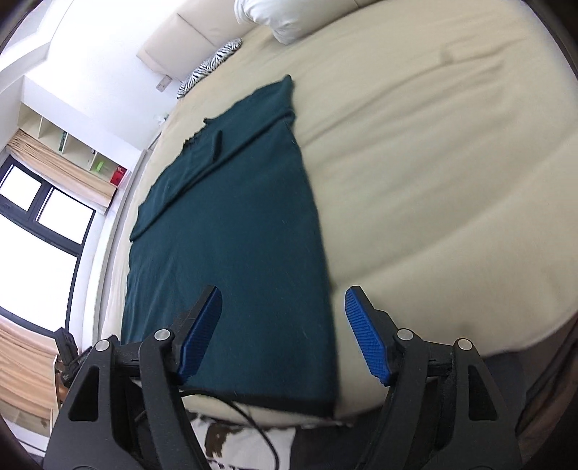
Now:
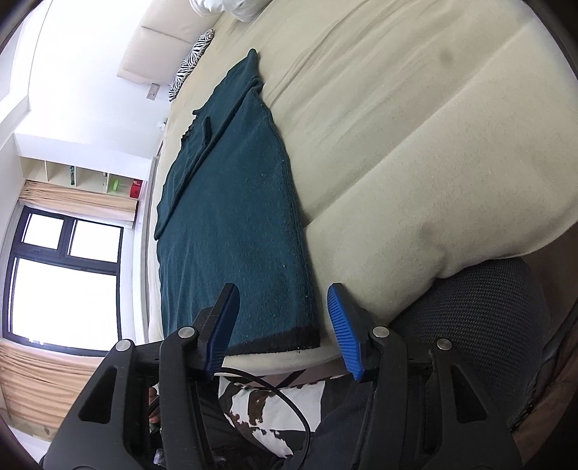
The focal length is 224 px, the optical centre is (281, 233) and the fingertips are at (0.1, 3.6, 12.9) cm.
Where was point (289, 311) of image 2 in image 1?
[304, 382]
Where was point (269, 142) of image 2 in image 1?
[297, 187]
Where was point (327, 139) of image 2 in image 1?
[367, 208]
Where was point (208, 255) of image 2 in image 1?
[197, 284]
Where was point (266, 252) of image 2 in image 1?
[278, 308]
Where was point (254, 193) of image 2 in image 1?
[270, 238]
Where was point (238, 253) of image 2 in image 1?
[239, 295]
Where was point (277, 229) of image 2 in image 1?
[299, 289]
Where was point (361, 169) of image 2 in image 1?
[401, 252]
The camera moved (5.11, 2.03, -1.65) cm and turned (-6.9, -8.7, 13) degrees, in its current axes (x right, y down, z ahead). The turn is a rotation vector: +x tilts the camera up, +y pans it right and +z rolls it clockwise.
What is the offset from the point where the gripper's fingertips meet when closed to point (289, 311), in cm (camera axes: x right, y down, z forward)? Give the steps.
Same point in image 1: (304, 382)
Lens distortion: too large to triangulate
Depth by eye ≈ 16.9 cm
Right of the camera ≈ 0.6 cm
Down from the camera ≈ 6.1 cm
From the fingertips = (right, down, depth) − fingertips = (0.6, 6.1, 16.9) − (0.1, 3.6, 12.9) = (0.5, 2.5, 4.0) cm
If I closed now, would that point be between the fingertips? no
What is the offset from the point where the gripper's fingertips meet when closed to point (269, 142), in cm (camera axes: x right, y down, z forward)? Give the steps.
Same point in image 1: (297, 187)
Lens distortion: small
Corrected for the turn = (297, 187) rotated by (6.9, 8.7, -13) degrees = (318, 150)
Parallax in x = 318 − 269 = 49 px
Pixels from centre = 318 − 281 = 37 px
Depth = (focal length × move right − pixels from centre × move ahead) / parallax = (224 × 5.11 − 37 × (-1.65)) / 49 = (1144.64 − (-61.05)) / 49 = 1205.69 / 49 = 24.6 cm
Right of the camera ≈ -1.4 cm
Down from the camera ≈ -10.5 cm
From the fingertips = (right, down, depth) − fingertips = (-1.4, -10.5, 24.6) − (0.1, 3.6, 12.9) = (-1.5, -14.1, 11.7) cm
If I closed now, would that point be between the fingertips? no
